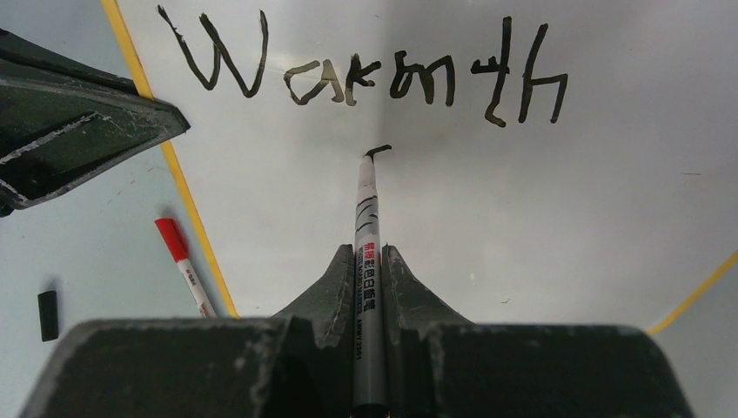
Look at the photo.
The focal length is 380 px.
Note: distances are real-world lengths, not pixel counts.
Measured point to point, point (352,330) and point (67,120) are 6.8 in apart.
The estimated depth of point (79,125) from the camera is 6.6 in.
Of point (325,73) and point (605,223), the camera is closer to point (325,73).
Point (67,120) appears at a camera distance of 6.5 in.
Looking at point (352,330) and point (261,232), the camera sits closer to point (352,330).
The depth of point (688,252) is 9.5 in.
